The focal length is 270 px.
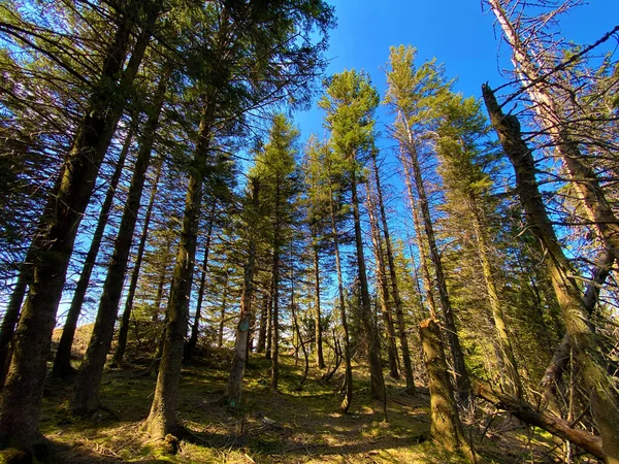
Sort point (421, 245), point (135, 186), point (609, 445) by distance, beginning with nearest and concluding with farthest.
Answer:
1. point (609, 445)
2. point (135, 186)
3. point (421, 245)

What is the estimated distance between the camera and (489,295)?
10.6 metres

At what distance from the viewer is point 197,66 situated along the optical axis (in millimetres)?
4129

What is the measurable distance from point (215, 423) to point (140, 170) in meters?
6.32

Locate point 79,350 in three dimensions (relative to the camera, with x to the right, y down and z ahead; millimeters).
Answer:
(-11219, 5774, 13406)

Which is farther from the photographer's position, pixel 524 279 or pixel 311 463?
pixel 524 279

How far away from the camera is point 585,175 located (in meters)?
5.07

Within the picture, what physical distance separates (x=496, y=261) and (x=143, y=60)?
13.5m

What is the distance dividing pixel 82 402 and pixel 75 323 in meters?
4.63

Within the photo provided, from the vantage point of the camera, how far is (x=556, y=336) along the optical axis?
12.6m

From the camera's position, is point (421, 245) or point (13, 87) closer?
point (13, 87)

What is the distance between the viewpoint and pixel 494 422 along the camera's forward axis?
1016 cm

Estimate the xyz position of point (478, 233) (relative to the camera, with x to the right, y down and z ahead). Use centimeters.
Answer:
(681, 6, 1108)

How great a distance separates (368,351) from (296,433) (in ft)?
12.5

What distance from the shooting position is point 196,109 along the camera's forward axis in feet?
19.9

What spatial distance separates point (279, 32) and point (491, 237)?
10979mm

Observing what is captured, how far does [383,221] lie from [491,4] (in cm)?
925

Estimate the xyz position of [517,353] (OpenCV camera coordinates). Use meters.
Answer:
(10.44, 6.09, 13.78)

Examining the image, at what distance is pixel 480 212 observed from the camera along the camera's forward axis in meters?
10.7

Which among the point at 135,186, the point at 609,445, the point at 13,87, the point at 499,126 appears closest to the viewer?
the point at 609,445

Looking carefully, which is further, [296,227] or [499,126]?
[296,227]

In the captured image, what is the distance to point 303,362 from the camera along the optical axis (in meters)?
16.5

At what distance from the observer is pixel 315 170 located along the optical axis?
13398 millimetres
